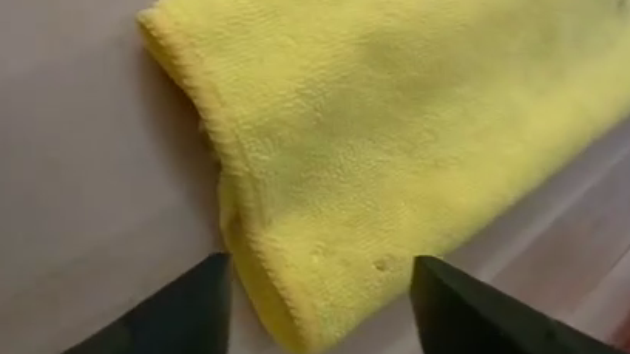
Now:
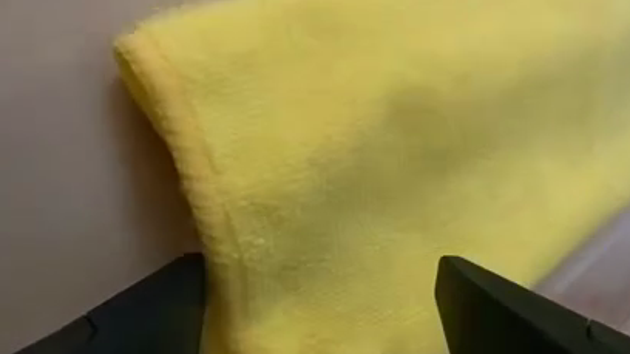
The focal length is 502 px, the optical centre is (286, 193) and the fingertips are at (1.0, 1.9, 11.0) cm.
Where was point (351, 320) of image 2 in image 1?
[351, 225]
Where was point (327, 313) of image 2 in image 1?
[330, 219]
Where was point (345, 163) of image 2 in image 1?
[330, 94]
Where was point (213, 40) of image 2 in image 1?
[213, 7]
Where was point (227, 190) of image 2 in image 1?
[235, 118]
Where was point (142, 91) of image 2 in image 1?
[161, 50]
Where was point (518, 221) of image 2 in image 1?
[501, 144]
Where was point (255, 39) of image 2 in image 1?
[246, 2]
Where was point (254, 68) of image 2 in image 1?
[247, 25]
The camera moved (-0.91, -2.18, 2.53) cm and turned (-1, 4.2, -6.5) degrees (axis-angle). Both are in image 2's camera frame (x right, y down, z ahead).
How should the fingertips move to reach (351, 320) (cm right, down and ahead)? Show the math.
Match in image 1: (351, 225)
Lens distortion: small
Corrected for the turn = (351, 225) rotated by (1, -4.2, 6.5) degrees = (310, 221)
Shift in y = 221 - 320 = -99 px
Pixels from centre = 221 - 193 = 28 px
Depth = (focal length * move down - pixels from centre * move ahead) / shift = (502 * (-2.18) - 28 * 2.53) / (-99) = (-1094.36 - 70.84) / (-99) = -1165.2 / (-99) = 11.8 cm
Right of the camera = (x - centre x) * depth / focal length = (351 - 286) * 11.8 / 502 = 1.5 cm
Down from the camera = (y - centre y) * depth / focal length = (320 - 193) * 11.8 / 502 = 3.0 cm
Offset = (right, down, depth) - fingertips = (1.5, 3.0, 11.8) - (1.0, 1.9, 11.0) = (0.5, 1.1, 0.8) cm
Between the fingers? maybe
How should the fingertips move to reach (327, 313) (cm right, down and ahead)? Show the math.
Match in image 1: (330, 219)
Lens distortion: small
Corrected for the turn = (330, 219) rotated by (1, -4.2, 6.5) degrees = (290, 213)
Shift in y = 213 - 313 = -100 px
Pixels from centre = 213 - 193 = 20 px
Depth = (focal length * move down - pixels from centre * move ahead) / shift = (502 * (-2.18) - 20 * 2.53) / (-100) = (-1094.36 - 50.6) / (-100) = -1144.96 / (-100) = 11.4 cm
Right of the camera = (x - centre x) * depth / focal length = (327 - 286) * 11.4 / 502 = 0.9 cm
Down from the camera = (y - centre y) * depth / focal length = (313 - 193) * 11.4 / 502 = 2.7 cm
Offset = (right, down, depth) - fingertips = (0.9, 2.7, 11.4) - (1.0, 1.9, 11.0) = (-0.1, 0.8, 0.4) cm
Between the fingers? yes
